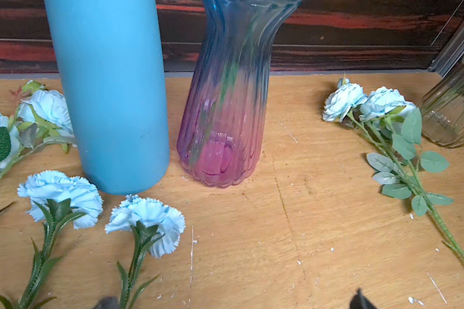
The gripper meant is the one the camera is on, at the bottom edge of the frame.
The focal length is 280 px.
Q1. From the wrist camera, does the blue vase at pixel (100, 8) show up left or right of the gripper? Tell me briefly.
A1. Should be left.

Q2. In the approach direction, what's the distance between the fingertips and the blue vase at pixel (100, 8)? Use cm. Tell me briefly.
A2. Approximately 14.0 cm.

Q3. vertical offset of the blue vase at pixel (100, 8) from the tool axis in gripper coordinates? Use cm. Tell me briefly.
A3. The gripper should go 8.5 cm up.

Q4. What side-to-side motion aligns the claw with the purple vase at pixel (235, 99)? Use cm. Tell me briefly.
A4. Close to 0.8 cm to the right.

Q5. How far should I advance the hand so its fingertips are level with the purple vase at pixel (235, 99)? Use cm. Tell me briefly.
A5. 19.2 cm from the fingertips.

